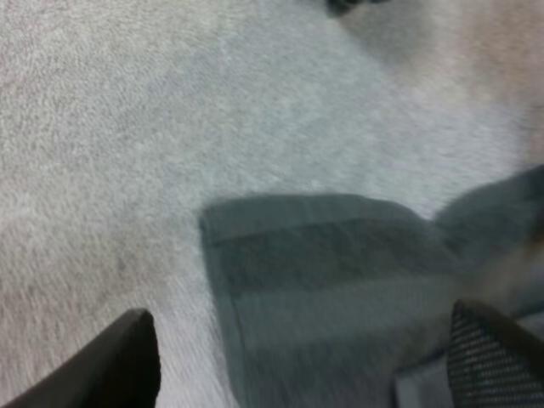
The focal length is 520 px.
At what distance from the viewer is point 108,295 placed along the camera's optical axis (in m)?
0.23

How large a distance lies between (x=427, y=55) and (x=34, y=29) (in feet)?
0.76

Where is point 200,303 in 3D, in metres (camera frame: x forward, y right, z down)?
(0.241, -0.038, 0.042)

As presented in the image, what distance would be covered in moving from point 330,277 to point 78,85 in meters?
0.15

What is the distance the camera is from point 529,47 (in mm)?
385

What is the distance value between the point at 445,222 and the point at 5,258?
0.767 ft

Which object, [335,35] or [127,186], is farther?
[335,35]

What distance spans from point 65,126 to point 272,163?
101 millimetres

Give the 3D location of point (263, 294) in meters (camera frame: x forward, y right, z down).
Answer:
(0.255, -0.009, 0.040)

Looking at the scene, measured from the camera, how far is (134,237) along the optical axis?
234 mm

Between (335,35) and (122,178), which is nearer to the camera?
(122,178)

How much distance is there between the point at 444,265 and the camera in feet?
0.99

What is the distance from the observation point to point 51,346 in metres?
0.21

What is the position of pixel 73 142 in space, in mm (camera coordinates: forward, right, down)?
(232, -93, -32)

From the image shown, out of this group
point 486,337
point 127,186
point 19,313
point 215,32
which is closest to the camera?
point 486,337

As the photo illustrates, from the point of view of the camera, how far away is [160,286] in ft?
0.77

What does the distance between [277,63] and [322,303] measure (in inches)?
5.24

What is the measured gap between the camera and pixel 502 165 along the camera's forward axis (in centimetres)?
34.5

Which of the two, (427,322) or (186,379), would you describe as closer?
(186,379)

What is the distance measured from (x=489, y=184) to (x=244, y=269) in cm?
17.9

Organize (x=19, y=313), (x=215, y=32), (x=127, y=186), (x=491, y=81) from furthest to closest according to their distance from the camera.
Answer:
(x=491, y=81) > (x=215, y=32) > (x=127, y=186) > (x=19, y=313)

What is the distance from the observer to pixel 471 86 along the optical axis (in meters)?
0.35

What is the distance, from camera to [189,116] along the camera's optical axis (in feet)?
0.85
